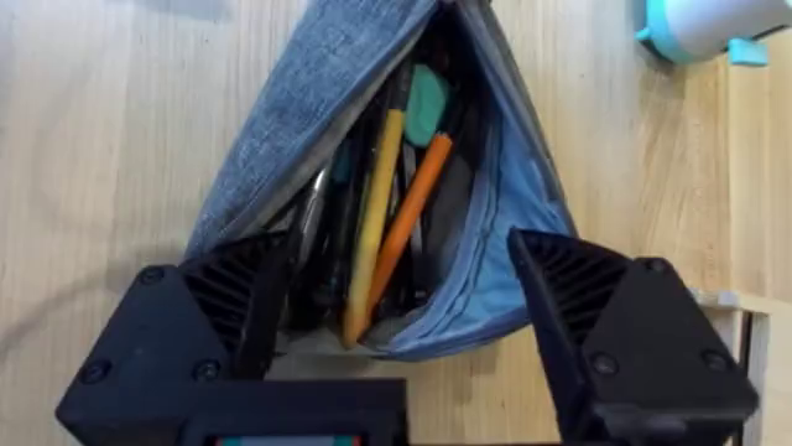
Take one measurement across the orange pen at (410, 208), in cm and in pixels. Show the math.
True size ≈ 10.8 cm
Endpoints: (367, 300), (460, 104)
Size in the image = √((460 − 367)² + (300 − 104)²) = 217 px
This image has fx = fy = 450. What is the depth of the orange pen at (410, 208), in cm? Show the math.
Depth = focal length × true size ÷ size in the image = 450 × 10.8 ÷ 217 = 22.4 cm
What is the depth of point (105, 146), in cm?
21.8
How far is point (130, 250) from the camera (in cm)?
21.9
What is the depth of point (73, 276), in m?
0.210
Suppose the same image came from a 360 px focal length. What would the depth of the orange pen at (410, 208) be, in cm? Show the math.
Depth = focal length × true size ÷ size in the image = 360 × 10.8 ÷ 217 = 17.9 cm
